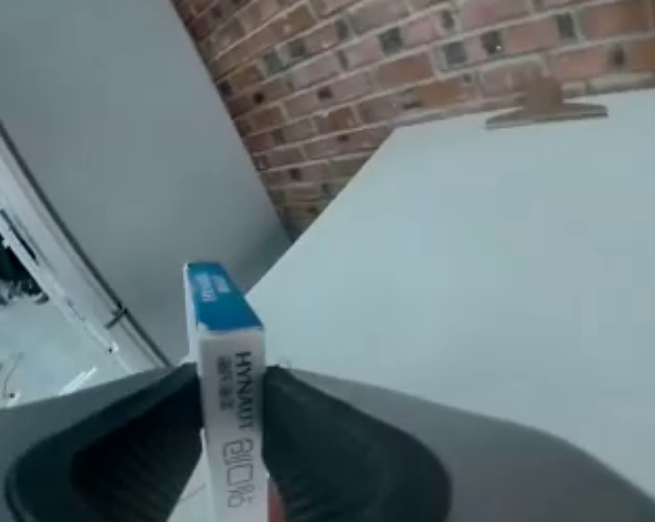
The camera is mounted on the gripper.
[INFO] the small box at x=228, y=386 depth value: 99 millimetres
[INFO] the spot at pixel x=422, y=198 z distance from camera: 413 millimetres
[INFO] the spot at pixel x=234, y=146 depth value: 751 millimetres
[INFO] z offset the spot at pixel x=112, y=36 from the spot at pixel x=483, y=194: 75 millimetres
